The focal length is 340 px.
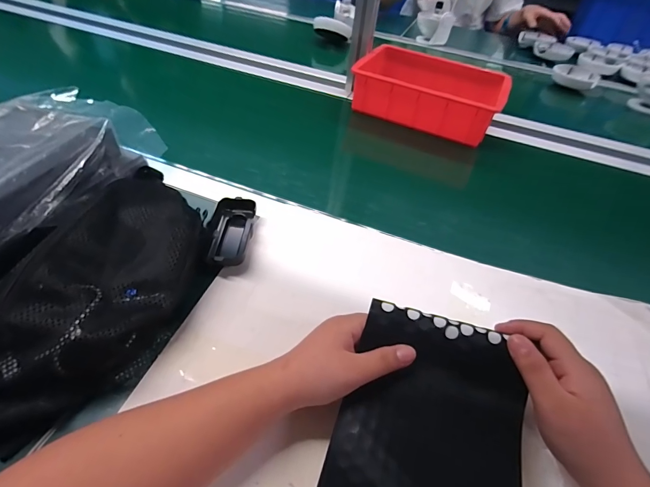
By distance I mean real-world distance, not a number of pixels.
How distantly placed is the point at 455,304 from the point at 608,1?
2.283 meters

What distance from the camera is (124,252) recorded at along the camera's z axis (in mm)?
334

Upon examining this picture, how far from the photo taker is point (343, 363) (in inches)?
10.44

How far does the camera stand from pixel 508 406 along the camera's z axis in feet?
0.855

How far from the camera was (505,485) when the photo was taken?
9.29 inches

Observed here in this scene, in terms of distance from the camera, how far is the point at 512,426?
0.258 meters

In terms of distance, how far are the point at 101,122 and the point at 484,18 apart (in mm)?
1539

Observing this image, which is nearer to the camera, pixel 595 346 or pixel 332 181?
pixel 595 346

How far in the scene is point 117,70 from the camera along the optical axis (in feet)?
6.064

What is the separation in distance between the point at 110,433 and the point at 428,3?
1.604m

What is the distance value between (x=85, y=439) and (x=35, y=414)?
0.276 feet

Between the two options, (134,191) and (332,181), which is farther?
(332,181)

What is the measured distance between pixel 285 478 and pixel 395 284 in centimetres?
23.3

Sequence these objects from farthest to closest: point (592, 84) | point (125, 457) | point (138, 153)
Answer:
point (592, 84) > point (138, 153) > point (125, 457)

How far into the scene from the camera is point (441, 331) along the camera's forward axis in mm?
277

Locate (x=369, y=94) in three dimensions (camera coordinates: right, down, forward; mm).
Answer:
(88, -296, 676)

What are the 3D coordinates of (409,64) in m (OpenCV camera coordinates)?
(0.192, -0.407, 0.774)

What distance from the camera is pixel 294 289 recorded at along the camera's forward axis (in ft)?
1.279

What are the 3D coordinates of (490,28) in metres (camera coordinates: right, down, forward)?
(0.669, -0.870, 1.380)

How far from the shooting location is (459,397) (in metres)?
0.264

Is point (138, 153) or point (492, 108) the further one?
point (492, 108)

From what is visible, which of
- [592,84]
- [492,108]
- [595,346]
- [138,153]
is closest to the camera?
[595,346]

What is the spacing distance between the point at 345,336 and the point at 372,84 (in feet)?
1.806
